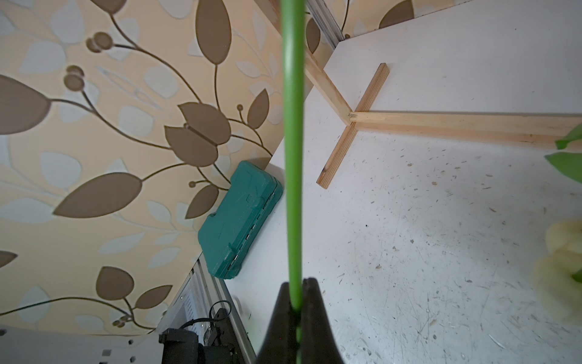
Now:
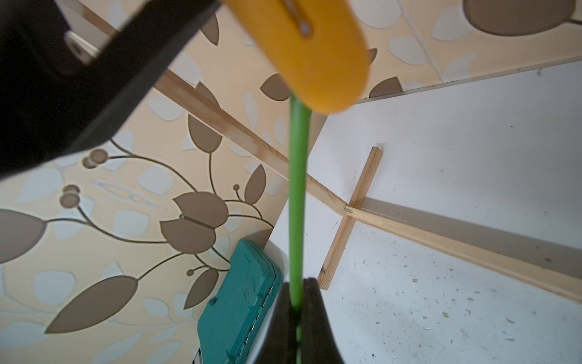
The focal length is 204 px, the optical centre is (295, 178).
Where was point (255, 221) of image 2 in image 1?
[256, 147]
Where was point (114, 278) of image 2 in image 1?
[119, 174]
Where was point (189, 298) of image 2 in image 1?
[190, 209]
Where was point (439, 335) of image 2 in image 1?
[426, 199]
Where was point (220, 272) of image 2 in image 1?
[220, 190]
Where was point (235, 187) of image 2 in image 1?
[239, 107]
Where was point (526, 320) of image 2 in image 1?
[501, 172]
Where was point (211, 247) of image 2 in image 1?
[213, 163]
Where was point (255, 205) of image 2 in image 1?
[256, 130]
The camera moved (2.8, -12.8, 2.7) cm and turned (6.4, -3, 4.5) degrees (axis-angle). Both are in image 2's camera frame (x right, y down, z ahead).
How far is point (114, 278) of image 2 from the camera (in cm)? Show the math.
Match in image 1: (119, 174)
Lens distortion: small, but non-square pixels can throw off triangulation
Depth by eye: about 43.7 cm
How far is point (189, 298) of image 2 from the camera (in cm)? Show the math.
Match in image 1: (190, 209)
Lens distortion: small, but non-square pixels can throw off triangulation
Depth by eye: about 52.9 cm
